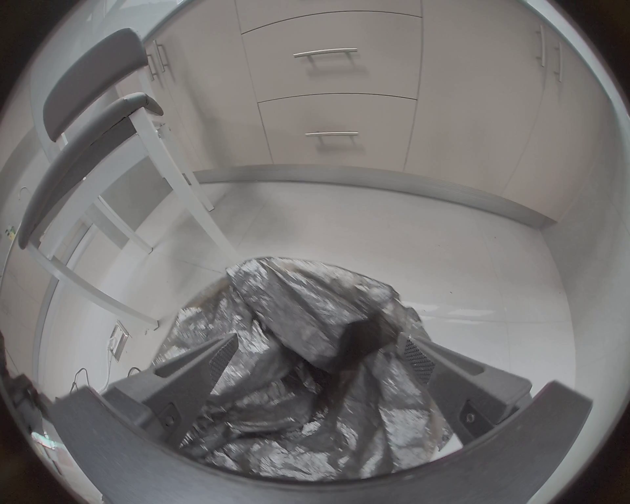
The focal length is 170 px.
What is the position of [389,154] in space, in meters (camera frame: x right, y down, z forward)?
(0.227, -0.298, 0.444)

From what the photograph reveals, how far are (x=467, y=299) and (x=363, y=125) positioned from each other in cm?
54.1

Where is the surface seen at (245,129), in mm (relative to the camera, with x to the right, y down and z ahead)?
(-238, -427, 481)

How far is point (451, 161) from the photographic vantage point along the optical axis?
38.5 centimetres

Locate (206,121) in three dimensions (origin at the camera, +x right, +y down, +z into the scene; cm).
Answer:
(-40.6, -49.1, 46.4)

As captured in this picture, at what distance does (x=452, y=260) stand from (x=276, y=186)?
0.69m

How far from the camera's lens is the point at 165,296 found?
42.4cm

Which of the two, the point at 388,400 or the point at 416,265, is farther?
the point at 416,265

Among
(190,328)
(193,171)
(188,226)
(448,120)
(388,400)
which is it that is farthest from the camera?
(193,171)

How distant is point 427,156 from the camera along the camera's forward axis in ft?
1.33

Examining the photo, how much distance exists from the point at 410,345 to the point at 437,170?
570 millimetres

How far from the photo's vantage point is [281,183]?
695 millimetres

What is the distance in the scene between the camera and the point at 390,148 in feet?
1.40

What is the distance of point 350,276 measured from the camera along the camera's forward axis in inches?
5.18

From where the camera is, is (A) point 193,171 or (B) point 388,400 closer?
(B) point 388,400

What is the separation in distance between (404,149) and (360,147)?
5.13 inches

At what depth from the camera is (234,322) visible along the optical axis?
0.450 ft

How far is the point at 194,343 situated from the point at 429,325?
415 millimetres

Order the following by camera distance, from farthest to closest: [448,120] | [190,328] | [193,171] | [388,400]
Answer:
[193,171] > [448,120] > [190,328] > [388,400]

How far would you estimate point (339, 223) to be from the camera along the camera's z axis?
518 millimetres

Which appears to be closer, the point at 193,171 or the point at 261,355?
the point at 261,355

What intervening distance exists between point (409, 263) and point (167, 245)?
87.0 centimetres

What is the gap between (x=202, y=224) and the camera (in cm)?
31.1
